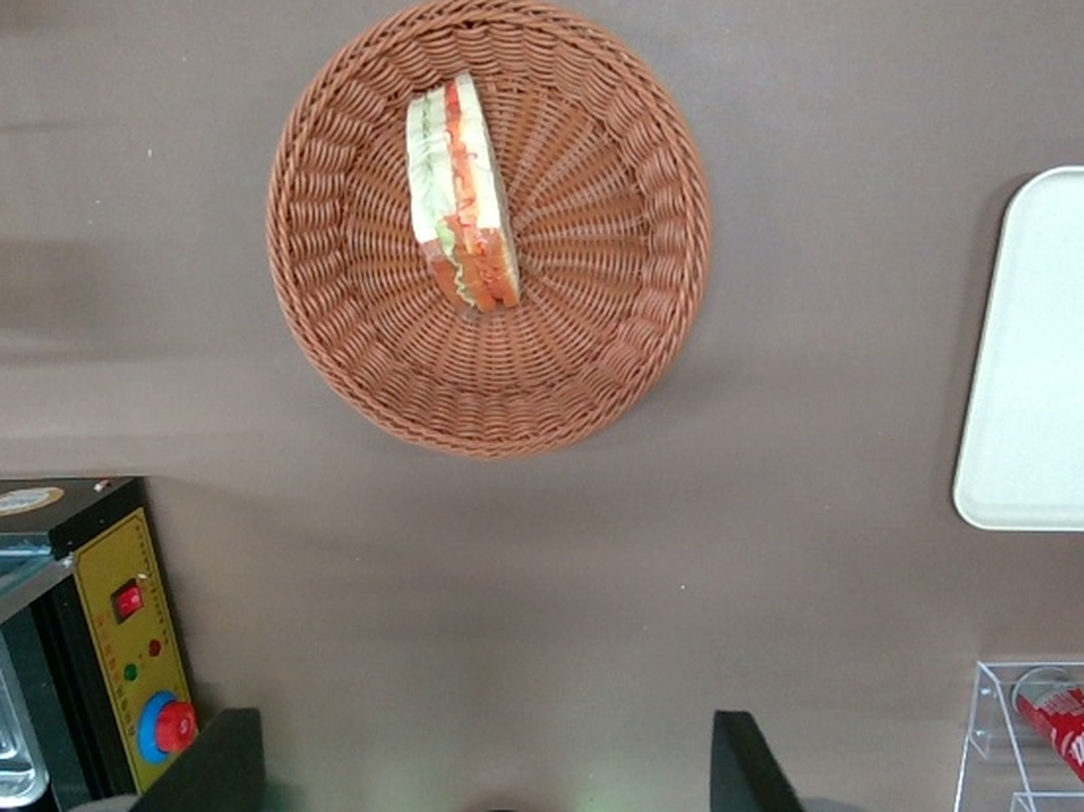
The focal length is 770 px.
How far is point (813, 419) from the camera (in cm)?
58.3
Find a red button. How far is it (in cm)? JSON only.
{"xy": [130, 600], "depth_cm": 60.2}
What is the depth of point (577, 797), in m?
0.72
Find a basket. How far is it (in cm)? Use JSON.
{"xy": [585, 350], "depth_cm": 56.4}
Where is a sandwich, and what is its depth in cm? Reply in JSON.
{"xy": [461, 193], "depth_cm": 44.1}
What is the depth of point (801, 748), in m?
0.69
